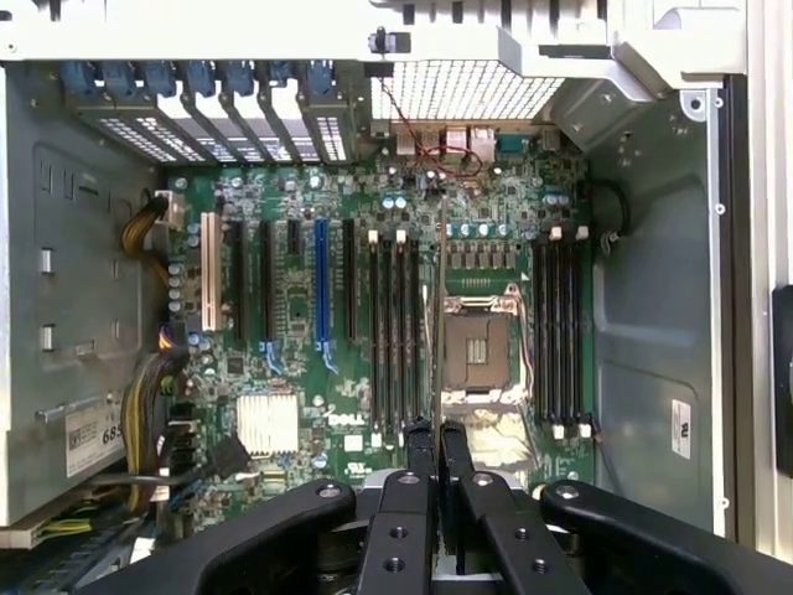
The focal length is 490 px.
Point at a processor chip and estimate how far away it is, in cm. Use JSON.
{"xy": [477, 337], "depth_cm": 37.1}
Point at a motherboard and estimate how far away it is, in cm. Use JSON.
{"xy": [306, 300], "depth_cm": 36.8}
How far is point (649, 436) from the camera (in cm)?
30.1
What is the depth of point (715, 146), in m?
0.23
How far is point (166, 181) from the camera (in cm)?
36.5
